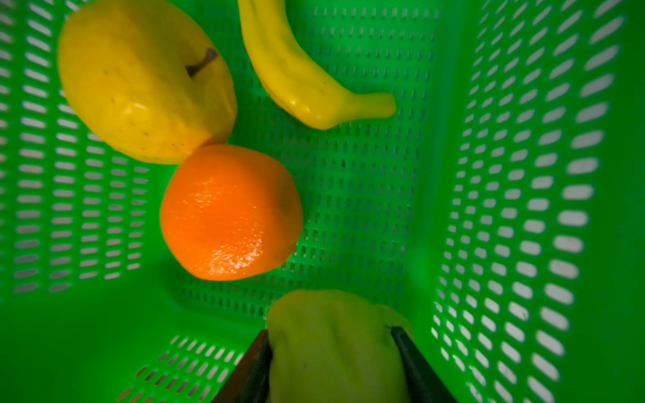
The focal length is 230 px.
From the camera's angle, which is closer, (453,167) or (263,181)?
(263,181)

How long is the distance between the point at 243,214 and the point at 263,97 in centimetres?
9.1

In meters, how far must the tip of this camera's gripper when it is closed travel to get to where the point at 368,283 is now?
0.066

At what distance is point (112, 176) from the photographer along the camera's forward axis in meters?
0.144

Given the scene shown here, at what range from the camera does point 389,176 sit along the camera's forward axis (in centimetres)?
14.9

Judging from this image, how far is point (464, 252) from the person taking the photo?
11.7cm

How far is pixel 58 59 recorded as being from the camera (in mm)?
98

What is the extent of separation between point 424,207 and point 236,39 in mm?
171

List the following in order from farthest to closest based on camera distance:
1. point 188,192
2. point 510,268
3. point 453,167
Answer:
1. point 453,167
2. point 188,192
3. point 510,268

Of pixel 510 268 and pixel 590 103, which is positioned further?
pixel 510 268

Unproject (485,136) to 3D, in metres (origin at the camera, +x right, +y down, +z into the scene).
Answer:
(0.078, -0.034, 0.112)

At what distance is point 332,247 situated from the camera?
15.6 centimetres

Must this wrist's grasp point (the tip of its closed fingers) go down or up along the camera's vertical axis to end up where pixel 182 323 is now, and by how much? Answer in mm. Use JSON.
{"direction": "down", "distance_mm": 30}

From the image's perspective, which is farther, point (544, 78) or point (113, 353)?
point (113, 353)

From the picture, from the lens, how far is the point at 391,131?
0.485ft

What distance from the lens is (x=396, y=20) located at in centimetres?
14.5

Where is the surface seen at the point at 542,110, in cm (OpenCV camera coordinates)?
(8.1, -3.5, 8.5)

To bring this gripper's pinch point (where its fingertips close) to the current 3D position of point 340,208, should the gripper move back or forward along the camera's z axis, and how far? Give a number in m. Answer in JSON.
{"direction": "forward", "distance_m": 0.060}

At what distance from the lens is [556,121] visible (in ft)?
0.261

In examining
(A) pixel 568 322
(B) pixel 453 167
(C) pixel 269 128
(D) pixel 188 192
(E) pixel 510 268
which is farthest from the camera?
(C) pixel 269 128

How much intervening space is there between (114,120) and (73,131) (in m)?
0.049

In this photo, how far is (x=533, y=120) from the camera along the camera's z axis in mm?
88

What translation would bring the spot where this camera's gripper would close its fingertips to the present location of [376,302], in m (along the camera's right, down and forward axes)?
(0.034, 0.008, 0.059)

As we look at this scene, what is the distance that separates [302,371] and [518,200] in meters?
0.100

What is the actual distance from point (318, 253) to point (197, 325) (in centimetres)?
10.7

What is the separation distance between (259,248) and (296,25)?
14.3 centimetres

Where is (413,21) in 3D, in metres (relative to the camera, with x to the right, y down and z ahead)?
(0.054, -0.113, 0.144)
